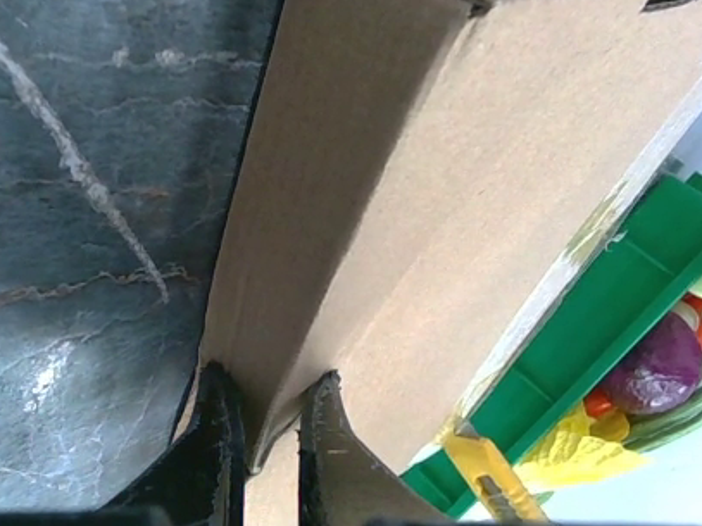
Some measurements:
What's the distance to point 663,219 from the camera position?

roughly 18.9 inches

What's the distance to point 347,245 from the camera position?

roughly 3.6 inches

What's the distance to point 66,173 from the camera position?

roughly 3.3 inches

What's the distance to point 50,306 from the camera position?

roughly 3.9 inches

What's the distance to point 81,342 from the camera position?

roughly 4.3 inches

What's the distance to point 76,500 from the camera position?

roughly 5.9 inches

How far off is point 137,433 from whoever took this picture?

roughly 5.9 inches

